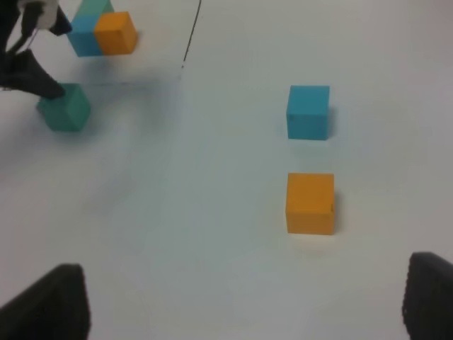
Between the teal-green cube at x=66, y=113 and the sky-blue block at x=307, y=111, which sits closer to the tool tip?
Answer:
the sky-blue block
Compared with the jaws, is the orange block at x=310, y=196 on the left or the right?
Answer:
right
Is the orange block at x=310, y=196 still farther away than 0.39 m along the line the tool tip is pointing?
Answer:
no
